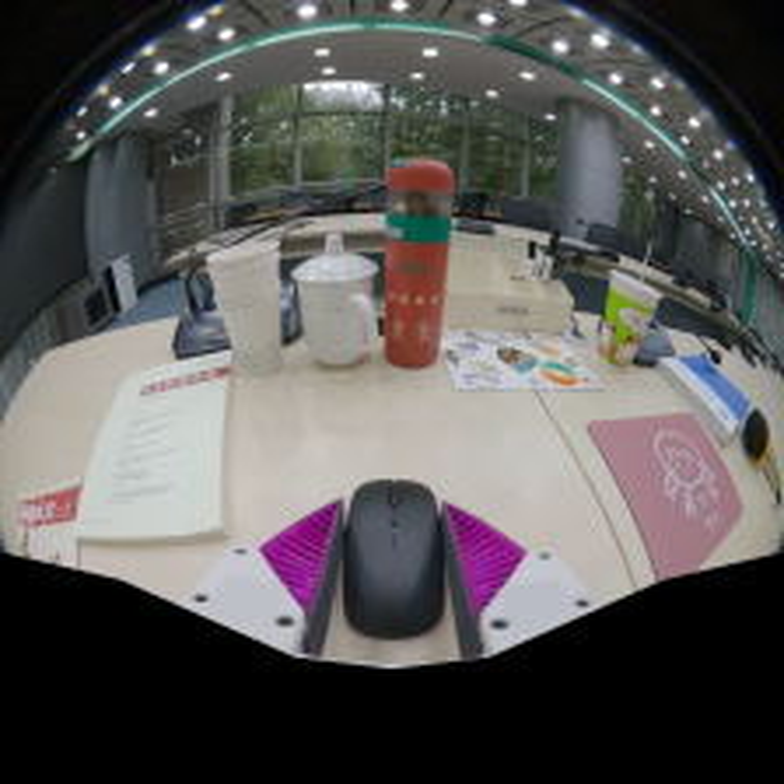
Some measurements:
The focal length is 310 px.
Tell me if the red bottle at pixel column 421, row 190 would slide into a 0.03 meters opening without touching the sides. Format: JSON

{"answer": false}

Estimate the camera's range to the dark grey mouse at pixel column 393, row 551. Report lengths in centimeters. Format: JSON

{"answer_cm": 13.2}

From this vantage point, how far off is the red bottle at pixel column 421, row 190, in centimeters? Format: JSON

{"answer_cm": 23.2}

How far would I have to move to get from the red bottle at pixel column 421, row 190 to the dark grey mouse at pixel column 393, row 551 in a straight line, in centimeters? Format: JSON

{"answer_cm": 27.6}

